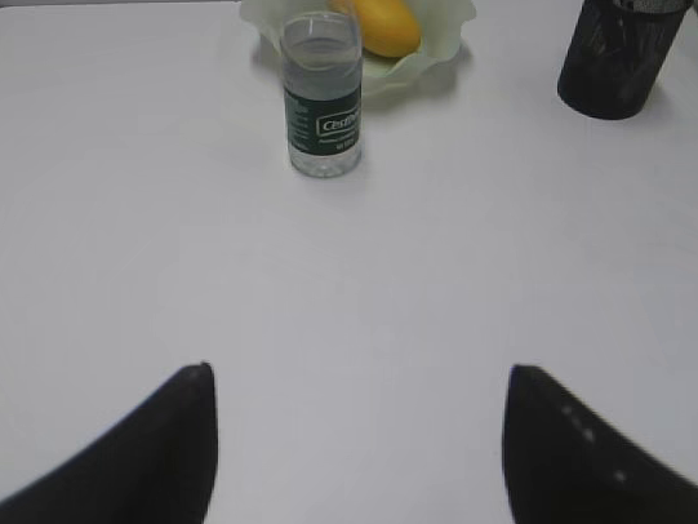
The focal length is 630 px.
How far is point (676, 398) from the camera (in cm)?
38.4
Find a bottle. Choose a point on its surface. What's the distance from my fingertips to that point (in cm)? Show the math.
Where the fingertips would meet: at (359, 428), depth ≈ 12.0 cm
Bottle: at (320, 31), depth ≈ 42.3 cm
Ahead = object depth − fingertip depth = 42.3 − 12.0 = 30.3 cm
Right of the fingertips ≈ -1.9 cm
Down from the fingertips ≈ -17.4 cm
Total distance = √(ahead² + right² + down²) = √(30.3² + (-1.9)² + (-17.4)²) = 35.0 cm
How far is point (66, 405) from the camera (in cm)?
37.2
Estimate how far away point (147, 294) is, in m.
0.43
